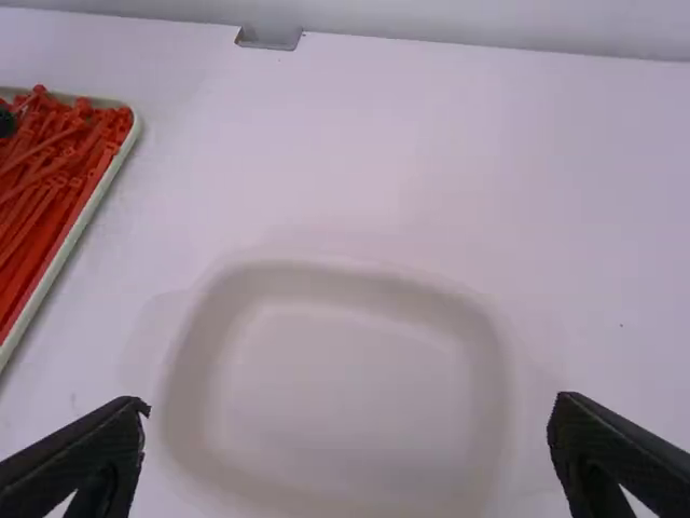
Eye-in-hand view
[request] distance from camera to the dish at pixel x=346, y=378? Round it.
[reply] The depth of the dish at pixel x=346, y=378 is 26 cm.
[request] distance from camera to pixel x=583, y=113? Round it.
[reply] The depth of pixel x=583, y=113 is 35 cm.
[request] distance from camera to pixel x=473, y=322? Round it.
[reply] The depth of pixel x=473, y=322 is 25 cm.
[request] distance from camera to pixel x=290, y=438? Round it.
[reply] The depth of pixel x=290, y=438 is 25 cm.
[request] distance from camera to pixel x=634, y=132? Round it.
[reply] The depth of pixel x=634, y=132 is 34 cm.
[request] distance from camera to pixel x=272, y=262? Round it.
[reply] The depth of pixel x=272, y=262 is 26 cm.
